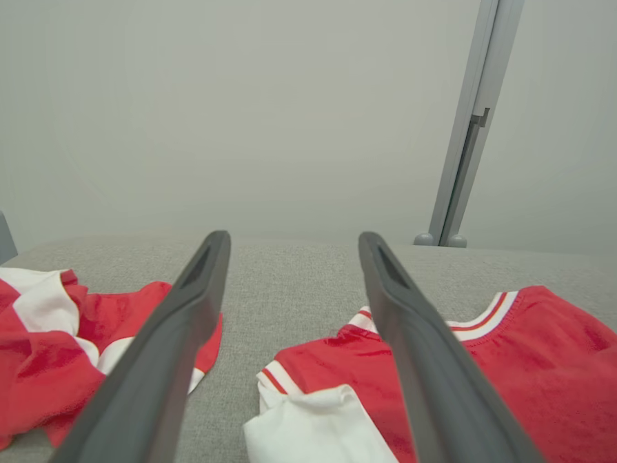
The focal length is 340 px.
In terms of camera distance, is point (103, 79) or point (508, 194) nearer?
point (103, 79)

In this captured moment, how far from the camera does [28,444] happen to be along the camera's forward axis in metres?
0.183

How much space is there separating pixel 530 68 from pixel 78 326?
0.733 metres

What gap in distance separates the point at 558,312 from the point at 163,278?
0.350 meters

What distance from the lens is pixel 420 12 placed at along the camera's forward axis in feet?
1.770

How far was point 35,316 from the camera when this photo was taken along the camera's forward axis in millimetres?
203

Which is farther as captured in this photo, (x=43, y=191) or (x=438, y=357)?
(x=43, y=191)

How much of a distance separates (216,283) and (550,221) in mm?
818

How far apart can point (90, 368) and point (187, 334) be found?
16.2cm

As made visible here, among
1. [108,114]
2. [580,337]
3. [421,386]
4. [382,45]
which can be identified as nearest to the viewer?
[421,386]

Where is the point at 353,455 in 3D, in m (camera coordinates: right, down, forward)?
(0.023, 0.111, 0.169)

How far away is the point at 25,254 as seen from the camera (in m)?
0.395

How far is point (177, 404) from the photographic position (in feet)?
0.224

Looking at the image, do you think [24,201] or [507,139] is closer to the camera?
[507,139]

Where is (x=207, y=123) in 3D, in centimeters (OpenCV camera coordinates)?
(-18.8, -20.2, 62.7)

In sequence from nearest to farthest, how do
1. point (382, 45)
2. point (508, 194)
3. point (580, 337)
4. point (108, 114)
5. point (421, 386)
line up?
point (421, 386)
point (580, 337)
point (382, 45)
point (108, 114)
point (508, 194)

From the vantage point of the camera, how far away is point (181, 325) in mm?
72

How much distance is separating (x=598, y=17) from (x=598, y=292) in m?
0.499

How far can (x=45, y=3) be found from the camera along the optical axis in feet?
1.759

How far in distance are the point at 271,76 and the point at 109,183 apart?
0.399m

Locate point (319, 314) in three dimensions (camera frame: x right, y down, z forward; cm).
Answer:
(1.0, 7.1, 28.9)

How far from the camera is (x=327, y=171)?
2.181 ft

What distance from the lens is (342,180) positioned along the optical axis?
673 mm
